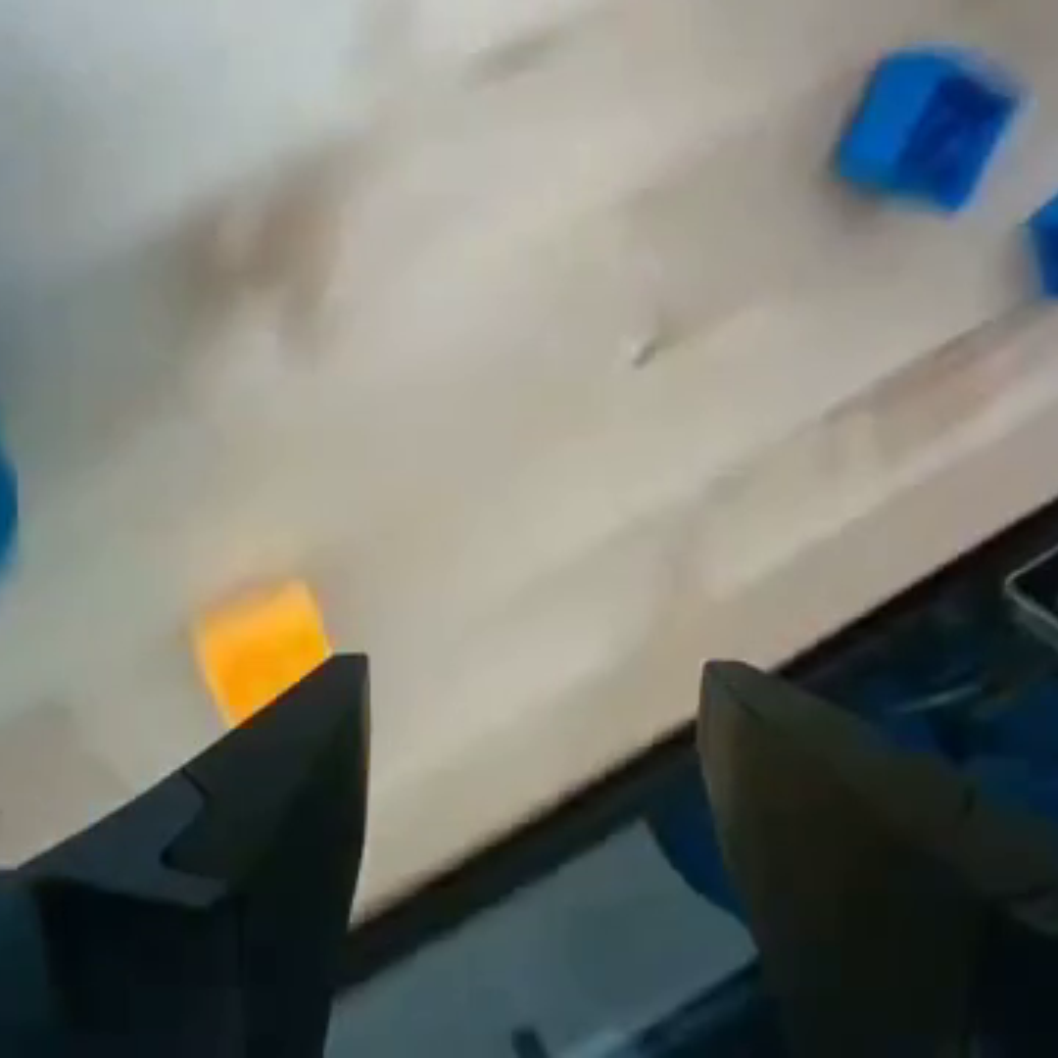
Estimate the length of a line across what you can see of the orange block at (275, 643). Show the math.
Real size ≈ 3.4 cm
Edge pixels: (207, 677), (320, 621)
Apparent size = √((320 - 207)² + (677 - 621)²) = 126 px
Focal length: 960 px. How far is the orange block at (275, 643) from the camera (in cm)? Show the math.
Depth = focal length · real size / apparent size = 960 · 3.4 / 126 = 25.9 cm
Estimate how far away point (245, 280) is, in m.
0.230
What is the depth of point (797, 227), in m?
0.278
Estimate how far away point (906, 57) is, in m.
0.254
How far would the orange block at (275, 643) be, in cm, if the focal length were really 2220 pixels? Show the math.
Depth = focal length · real size / apparent size = 2220 · 3.4 / 126 = 59.9 cm
